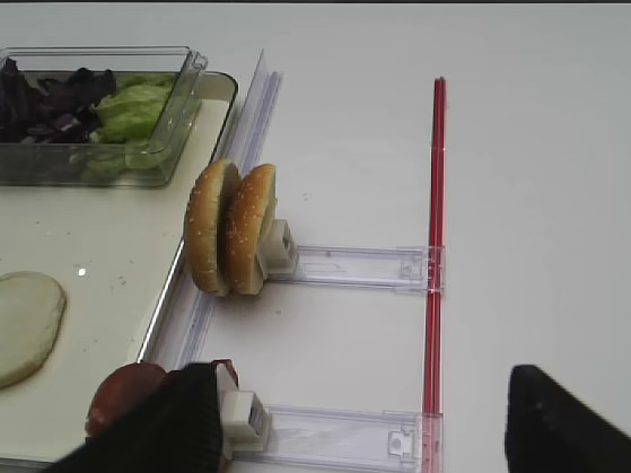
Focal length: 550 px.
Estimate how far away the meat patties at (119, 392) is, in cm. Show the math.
Real span: about 4.6 cm
Opposite edges: (86, 421), (154, 364)
Span in pixels = sqrt((154 - 86)^2 + (421 - 364)^2) = 89 px
Distance from the camera = focal length * real span / span in pixels = 550 * 4.6 / 89 = 28.4 cm
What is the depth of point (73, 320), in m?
0.395
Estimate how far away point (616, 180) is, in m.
0.450
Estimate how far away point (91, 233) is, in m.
0.443
